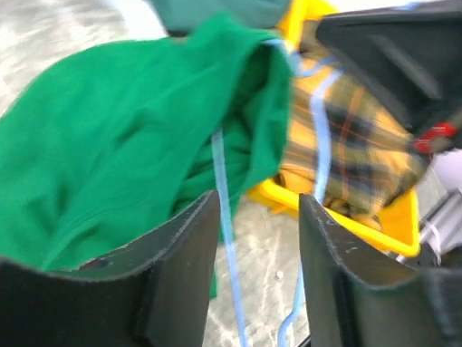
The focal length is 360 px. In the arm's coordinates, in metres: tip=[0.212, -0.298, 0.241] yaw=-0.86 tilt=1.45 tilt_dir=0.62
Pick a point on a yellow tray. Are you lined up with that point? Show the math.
Yellow tray: at (398, 236)
Spot straight below the gripper: (122, 285)
Offset right in the image ~ 0.326 m
Offset up in the image ~ 0.093 m
Image right, in the arm's axes = (cos(yaw), sin(yaw)) = (cos(-0.86), sin(-0.86)) = (0.652, -0.758)
Image up, in the arm's axes = (-sin(yaw), cos(yaw)) = (0.758, 0.652)
Move = offset right * image right + offset up * image up = 0.326 * (0.652, -0.758) + 0.093 * (0.758, 0.652) = (0.283, -0.186) m
Goal = tip + move = (0.212, -0.298) + (0.283, -0.186) = (0.495, -0.484) m
Length of the move = sqrt(0.283**2 + (-0.186)**2) = 0.339 m
Lined up (within 0.02 m)? 0.339 >= 0.02, so no
